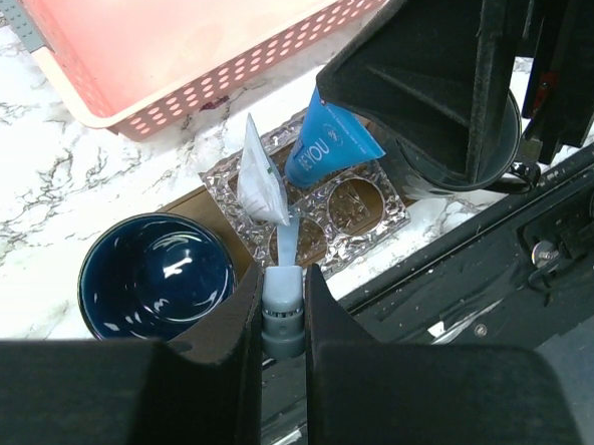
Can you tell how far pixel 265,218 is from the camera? 201 millimeters.
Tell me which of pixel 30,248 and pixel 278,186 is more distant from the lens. Pixel 30,248.
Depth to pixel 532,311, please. 376 millimeters.
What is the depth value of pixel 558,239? 381 millimeters.
